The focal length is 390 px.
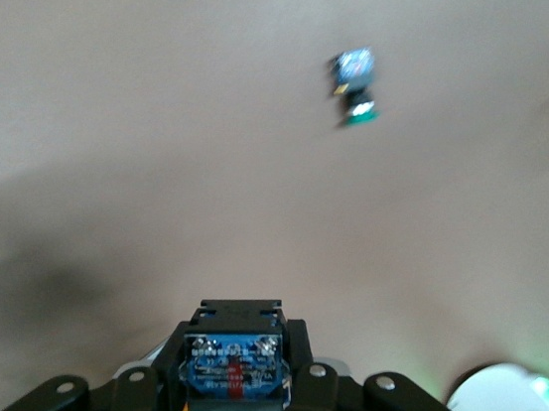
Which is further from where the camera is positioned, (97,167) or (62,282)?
(62,282)

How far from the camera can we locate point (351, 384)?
0.117m

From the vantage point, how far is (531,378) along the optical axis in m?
0.630

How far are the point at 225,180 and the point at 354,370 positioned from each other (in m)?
0.347

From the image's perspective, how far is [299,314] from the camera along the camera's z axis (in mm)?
524

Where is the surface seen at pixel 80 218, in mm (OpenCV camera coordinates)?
(-222, 15, 433)

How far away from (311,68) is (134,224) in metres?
0.271

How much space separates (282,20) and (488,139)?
303mm

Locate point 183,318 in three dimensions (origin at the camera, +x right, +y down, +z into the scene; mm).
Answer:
(-118, 145, 493)

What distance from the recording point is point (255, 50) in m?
0.413

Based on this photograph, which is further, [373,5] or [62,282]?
[62,282]

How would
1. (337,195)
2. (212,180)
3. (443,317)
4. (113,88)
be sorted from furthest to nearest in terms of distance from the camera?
(443,317), (337,195), (212,180), (113,88)

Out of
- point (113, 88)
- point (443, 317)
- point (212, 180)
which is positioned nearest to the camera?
point (113, 88)

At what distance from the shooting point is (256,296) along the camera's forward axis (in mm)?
503

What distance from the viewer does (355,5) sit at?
418mm

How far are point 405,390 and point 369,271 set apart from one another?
429mm

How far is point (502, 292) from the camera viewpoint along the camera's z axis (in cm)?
57.6

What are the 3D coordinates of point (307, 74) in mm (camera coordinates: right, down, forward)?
(37, -147, 431)

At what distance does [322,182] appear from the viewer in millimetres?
472

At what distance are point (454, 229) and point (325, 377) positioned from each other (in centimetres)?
47.3

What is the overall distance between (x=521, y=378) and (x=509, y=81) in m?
0.452

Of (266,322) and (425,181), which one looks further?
(425,181)

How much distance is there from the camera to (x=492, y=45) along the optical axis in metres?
0.458
